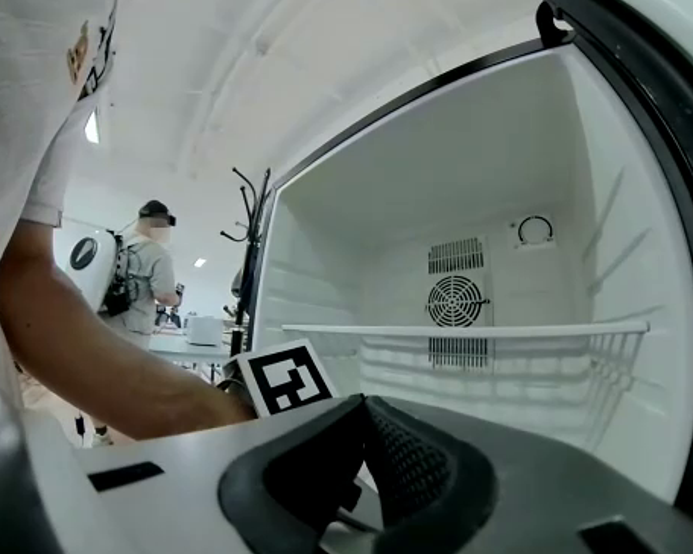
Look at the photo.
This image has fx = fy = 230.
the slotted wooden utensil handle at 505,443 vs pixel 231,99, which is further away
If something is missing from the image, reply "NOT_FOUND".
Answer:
NOT_FOUND
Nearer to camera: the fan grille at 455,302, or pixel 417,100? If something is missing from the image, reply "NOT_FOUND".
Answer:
pixel 417,100
